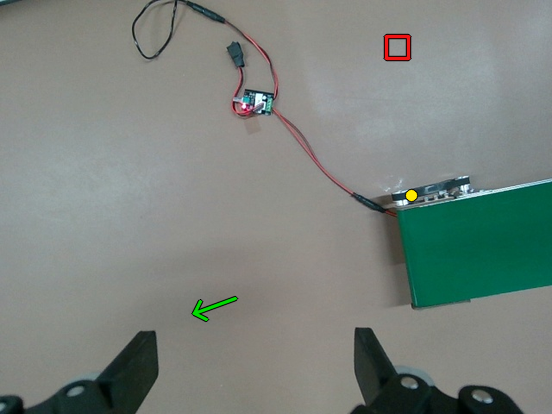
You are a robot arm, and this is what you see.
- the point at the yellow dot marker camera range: 48 centimeters
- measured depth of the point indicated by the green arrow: 60 centimeters
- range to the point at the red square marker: 52 centimeters
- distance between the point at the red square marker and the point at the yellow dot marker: 24 centimeters
